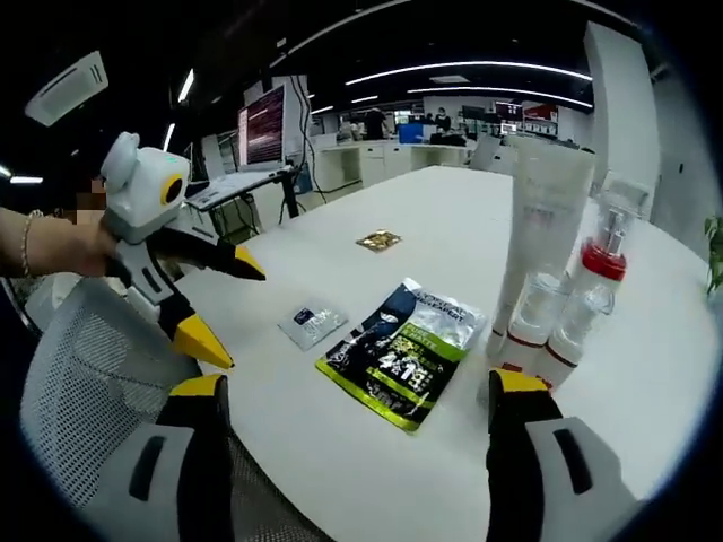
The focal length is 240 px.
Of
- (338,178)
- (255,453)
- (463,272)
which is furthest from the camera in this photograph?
(338,178)

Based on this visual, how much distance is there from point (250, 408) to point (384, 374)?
13.2 centimetres

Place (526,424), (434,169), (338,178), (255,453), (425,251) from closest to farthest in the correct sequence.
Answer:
(526,424)
(255,453)
(425,251)
(434,169)
(338,178)

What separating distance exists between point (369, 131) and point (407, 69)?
1.983 m

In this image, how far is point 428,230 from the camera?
0.445 m

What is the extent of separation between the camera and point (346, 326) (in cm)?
26.5

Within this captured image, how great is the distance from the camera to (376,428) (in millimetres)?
161

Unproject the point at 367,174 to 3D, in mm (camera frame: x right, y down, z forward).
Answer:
(128, -1271, 2928)

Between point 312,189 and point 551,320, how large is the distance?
4.084 m

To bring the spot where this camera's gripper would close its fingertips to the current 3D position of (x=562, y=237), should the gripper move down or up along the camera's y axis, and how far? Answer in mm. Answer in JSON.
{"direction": "up", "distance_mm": 78}

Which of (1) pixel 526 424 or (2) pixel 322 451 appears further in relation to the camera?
(2) pixel 322 451

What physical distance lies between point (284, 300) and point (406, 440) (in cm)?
23.9

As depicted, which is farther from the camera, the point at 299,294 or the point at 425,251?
the point at 425,251

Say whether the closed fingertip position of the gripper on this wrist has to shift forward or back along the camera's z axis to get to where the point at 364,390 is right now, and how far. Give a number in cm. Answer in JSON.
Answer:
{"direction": "forward", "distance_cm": 6.4}

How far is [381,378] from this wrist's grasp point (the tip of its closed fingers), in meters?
0.081

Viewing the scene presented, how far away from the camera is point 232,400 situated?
0.624 feet

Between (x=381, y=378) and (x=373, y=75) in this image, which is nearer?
(x=381, y=378)

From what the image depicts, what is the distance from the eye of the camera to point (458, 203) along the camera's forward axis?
56.0 centimetres

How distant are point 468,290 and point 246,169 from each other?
787 mm

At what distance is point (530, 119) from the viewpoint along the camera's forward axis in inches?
137.14

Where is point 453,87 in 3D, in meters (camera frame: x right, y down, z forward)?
(2.307, -4.458, 4.135)

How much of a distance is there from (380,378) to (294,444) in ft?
0.315

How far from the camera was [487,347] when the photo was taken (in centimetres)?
19.8

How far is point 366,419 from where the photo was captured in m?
0.169

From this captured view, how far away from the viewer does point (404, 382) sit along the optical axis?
0.625 ft

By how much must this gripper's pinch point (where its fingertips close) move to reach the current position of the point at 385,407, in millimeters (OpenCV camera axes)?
(12, 56, 47)

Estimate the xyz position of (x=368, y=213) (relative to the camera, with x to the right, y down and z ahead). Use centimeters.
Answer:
(2.6, -14.0, 56.5)
